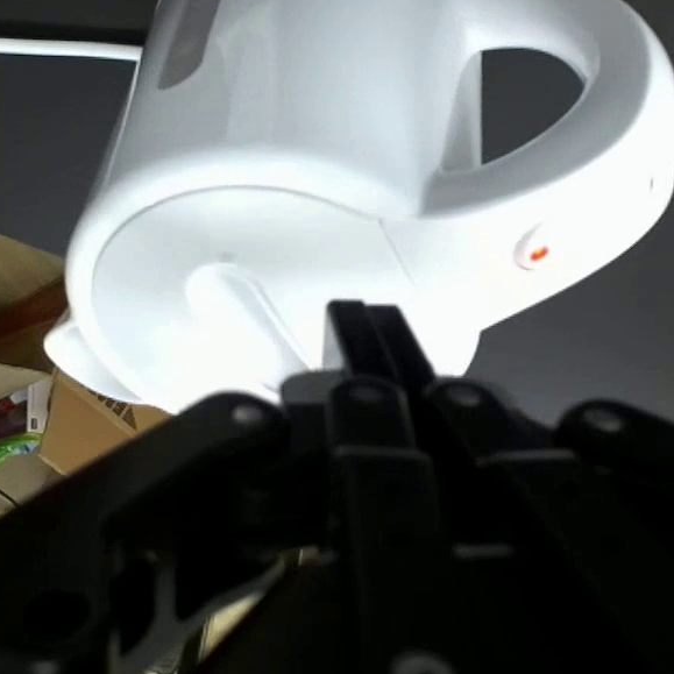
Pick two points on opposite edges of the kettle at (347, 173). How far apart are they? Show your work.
Physical size: about 14.6 cm
Edges: (128, 95), (602, 265)
Size in the image = sqrt((602 - 128)^2 + (265 - 95)^2) = 504 px
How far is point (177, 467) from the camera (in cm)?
10.8
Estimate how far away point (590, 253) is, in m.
0.226
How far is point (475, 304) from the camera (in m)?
0.233
